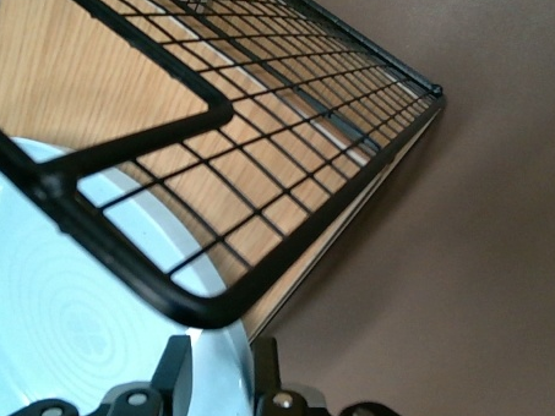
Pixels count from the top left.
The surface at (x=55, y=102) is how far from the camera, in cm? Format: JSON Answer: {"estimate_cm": 17.7}
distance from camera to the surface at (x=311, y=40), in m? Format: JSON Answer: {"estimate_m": 0.227}
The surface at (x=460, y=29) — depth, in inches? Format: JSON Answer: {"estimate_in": 10.2}
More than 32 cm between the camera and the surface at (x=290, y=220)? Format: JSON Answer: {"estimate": false}
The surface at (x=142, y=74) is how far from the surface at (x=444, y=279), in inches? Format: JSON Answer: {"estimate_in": 9.2}
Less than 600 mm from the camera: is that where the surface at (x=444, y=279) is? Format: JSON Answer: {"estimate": true}
